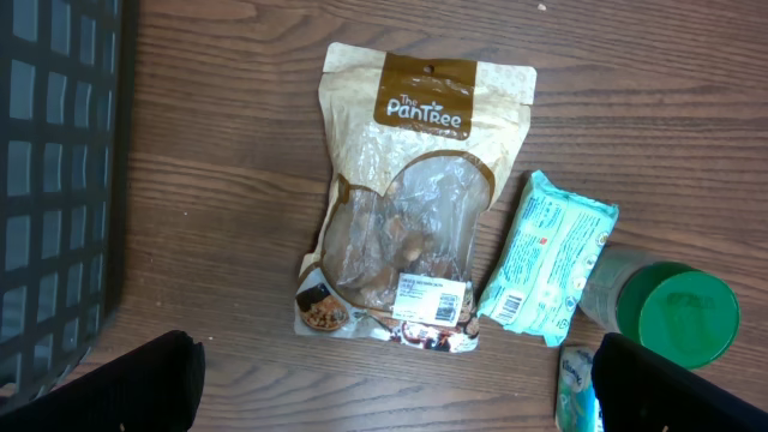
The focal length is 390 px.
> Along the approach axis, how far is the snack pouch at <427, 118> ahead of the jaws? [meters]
It's 0.210 meters.
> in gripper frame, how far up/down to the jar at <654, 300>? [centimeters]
Move 8.1 centimeters down.
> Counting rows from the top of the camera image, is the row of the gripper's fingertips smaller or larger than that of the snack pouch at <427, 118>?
The row number is larger for the gripper's fingertips.
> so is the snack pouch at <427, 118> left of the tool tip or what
nope
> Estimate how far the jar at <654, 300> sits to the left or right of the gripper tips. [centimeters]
16.9 centimeters to the right, approximately.
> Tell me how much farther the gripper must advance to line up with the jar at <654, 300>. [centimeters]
About 12.4 centimeters.
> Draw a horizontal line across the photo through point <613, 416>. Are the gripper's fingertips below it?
Nope.
